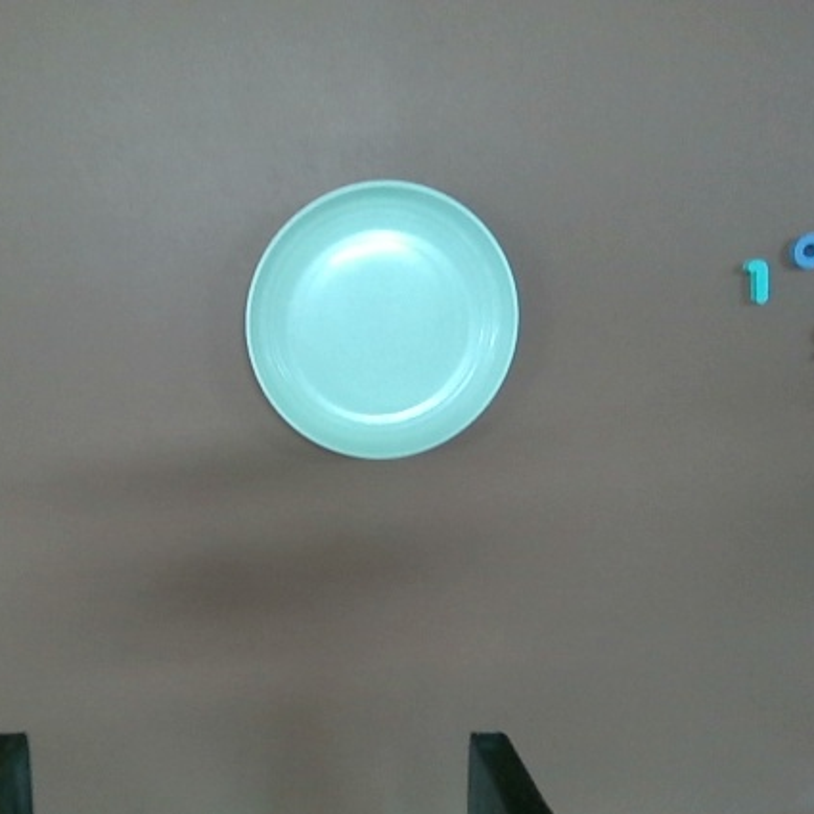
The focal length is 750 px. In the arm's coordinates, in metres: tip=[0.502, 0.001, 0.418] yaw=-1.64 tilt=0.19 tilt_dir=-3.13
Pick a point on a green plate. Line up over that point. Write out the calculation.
Green plate: pixel (384, 297)
Going straight down, the gripper lands at: (275, 403)
Error right in the picture ≈ 0.081 m
Error up in the picture ≈ 0.074 m
Picture right, in the arm's axes = (cos(yaw), sin(yaw)) = (cos(-1.64), sin(-1.64)) = (-0.069, -0.998)
Picture up, in the arm's axes = (-sin(yaw), cos(yaw)) = (0.998, -0.069)
Move = error right × picture right + error up × picture up = 0.081 × (-0.069, -0.998) + 0.074 × (0.998, -0.069) = (0.068, -0.086) m
Goal = tip + move = (0.502, 0.001) + (0.068, -0.086) = (0.570, -0.085) m
Length of the move = √(0.068² + (-0.086)²) = 0.110 m
Lined up before the move (within 0.02 m)? 0.110 ≥ 0.02, so no
